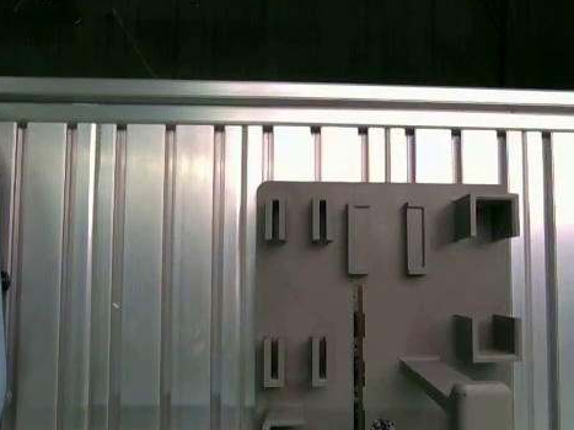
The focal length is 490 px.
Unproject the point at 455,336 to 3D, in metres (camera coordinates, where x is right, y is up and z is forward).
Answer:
(0.136, -0.098, 0.377)

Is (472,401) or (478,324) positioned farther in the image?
(478,324)

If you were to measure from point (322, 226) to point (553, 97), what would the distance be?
232 millimetres

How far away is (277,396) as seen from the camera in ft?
1.24

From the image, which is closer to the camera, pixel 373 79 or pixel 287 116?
pixel 287 116

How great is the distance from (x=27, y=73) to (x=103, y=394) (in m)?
1.11

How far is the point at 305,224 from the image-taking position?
0.39 meters

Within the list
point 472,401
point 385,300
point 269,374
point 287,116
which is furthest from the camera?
point 287,116

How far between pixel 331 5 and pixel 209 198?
101.3 centimetres

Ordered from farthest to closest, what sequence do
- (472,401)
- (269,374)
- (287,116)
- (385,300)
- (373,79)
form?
(373,79) → (287,116) → (385,300) → (269,374) → (472,401)

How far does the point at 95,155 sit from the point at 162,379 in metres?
0.19

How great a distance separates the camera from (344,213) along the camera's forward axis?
1.287 ft

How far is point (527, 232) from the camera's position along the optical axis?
393mm

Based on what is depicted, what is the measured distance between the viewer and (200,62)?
1246mm

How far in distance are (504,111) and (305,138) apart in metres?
0.17

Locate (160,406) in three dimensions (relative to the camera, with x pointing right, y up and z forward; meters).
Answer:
(-0.100, -0.151, 0.383)

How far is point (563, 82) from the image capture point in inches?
48.78

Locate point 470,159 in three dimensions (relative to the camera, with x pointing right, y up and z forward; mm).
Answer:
(155, 47, 403)

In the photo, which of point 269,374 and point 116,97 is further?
point 116,97

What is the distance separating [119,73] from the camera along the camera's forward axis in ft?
4.10

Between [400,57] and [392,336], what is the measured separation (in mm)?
1011

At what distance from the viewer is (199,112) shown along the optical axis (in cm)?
41.4

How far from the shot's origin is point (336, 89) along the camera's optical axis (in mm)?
413
